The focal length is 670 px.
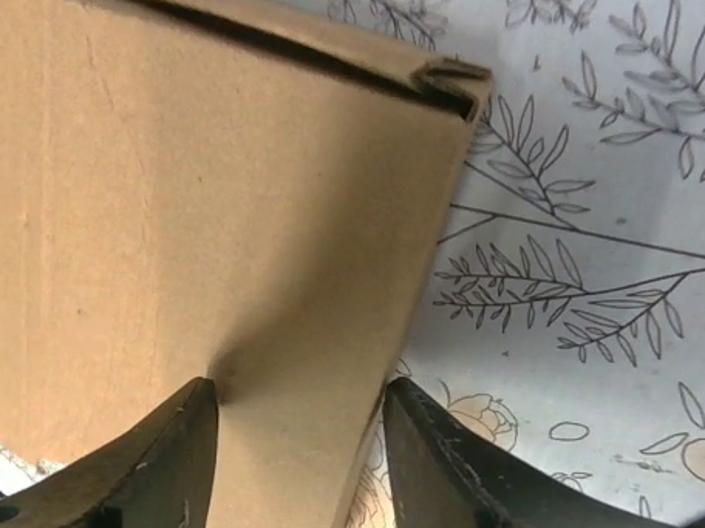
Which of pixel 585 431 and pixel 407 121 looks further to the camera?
pixel 585 431

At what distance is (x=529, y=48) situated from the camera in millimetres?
124

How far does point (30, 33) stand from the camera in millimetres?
130

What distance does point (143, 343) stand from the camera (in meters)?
0.150

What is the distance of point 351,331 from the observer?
0.430 ft

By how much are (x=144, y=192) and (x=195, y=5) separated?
0.037 m

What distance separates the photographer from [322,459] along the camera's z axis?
5.73 inches

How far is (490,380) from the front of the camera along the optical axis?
148 mm

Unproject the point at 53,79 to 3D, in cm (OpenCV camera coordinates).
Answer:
(-6.0, -3.7, 13.2)

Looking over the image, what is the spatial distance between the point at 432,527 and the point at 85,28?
108 millimetres

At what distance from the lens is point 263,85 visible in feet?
0.387

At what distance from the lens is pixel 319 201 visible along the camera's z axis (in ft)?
0.403

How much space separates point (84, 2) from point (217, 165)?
40mm

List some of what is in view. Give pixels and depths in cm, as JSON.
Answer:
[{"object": "box", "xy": [184, 226], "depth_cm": 13.5}]

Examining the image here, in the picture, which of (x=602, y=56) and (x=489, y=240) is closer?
(x=602, y=56)

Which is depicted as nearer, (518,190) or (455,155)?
(455,155)

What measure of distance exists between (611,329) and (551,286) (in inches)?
0.54

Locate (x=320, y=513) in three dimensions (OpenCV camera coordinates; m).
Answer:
(-0.007, 0.058, 0.151)
